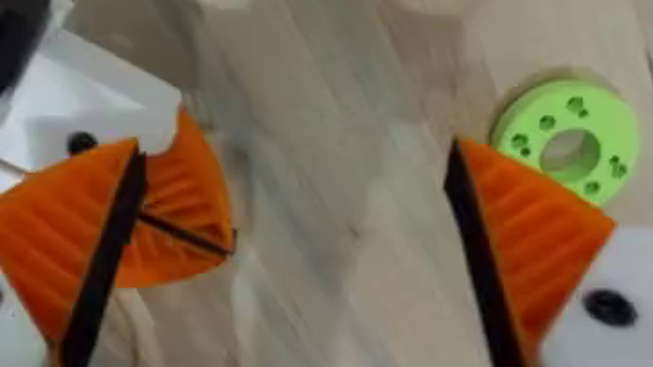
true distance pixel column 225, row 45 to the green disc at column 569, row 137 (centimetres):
22.4
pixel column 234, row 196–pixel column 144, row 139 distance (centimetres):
21.5
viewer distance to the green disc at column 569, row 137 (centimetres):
42.8
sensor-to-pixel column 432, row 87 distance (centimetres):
40.6
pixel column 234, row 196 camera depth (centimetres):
42.9
